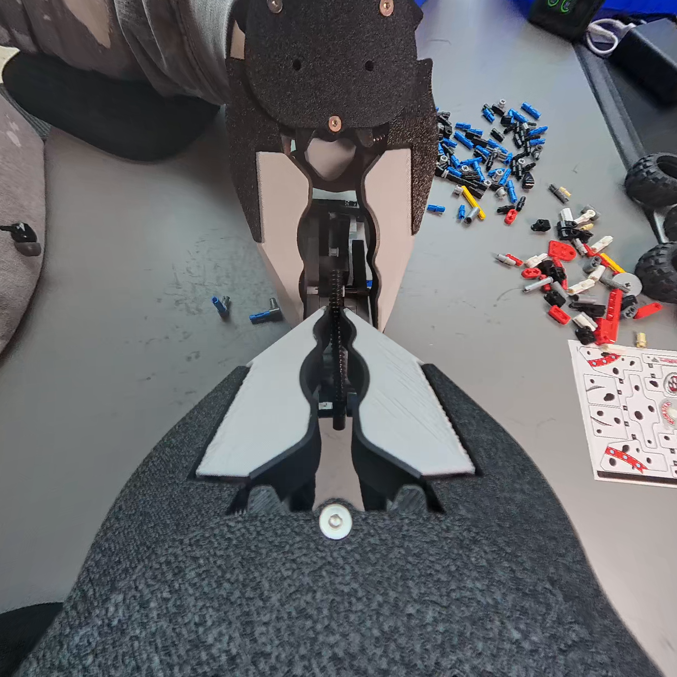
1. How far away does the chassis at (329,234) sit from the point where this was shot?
213 millimetres
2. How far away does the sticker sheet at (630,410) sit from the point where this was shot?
224 millimetres
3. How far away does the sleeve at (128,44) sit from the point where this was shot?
212 millimetres
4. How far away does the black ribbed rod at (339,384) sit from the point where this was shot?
146 millimetres
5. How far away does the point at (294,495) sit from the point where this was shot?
185 millimetres
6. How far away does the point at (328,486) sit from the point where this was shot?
190 millimetres
